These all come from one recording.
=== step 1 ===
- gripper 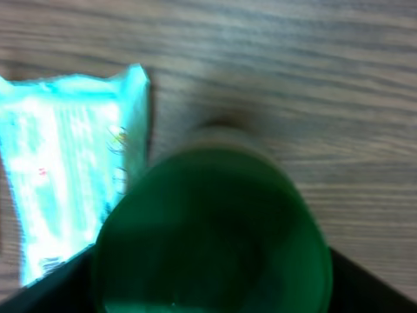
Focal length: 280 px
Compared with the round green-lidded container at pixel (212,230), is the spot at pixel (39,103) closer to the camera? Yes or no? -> No.
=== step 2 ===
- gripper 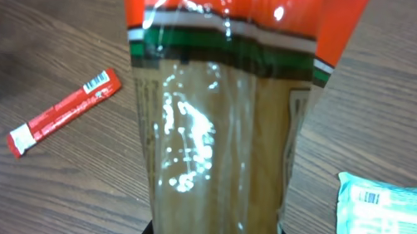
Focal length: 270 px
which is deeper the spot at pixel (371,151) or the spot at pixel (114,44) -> The spot at pixel (114,44).
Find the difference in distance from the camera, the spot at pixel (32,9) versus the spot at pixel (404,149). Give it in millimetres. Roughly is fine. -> Approximately 93 millimeters.
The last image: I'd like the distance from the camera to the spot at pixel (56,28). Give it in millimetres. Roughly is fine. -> Approximately 376 millimeters.
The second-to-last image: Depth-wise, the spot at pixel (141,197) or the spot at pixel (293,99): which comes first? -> The spot at pixel (141,197).
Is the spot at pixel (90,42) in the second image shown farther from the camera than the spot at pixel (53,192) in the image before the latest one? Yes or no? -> Yes.
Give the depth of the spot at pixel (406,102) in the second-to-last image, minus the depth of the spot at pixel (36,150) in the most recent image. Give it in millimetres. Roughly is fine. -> -202 millimeters.
